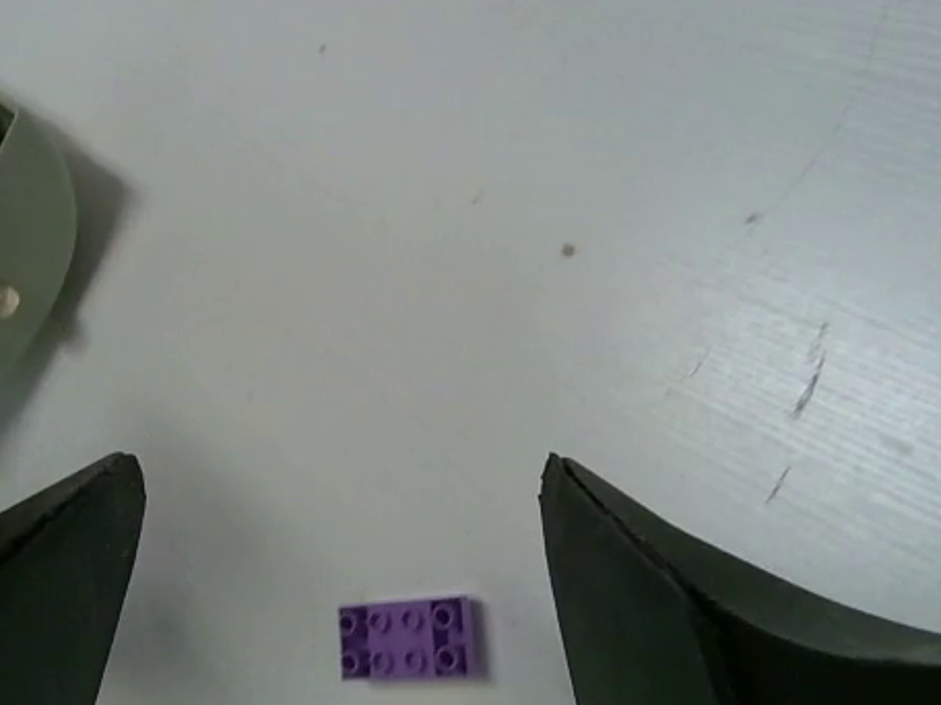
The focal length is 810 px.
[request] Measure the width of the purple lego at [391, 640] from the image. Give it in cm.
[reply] 3.0 cm
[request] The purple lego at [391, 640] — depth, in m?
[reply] 0.339 m
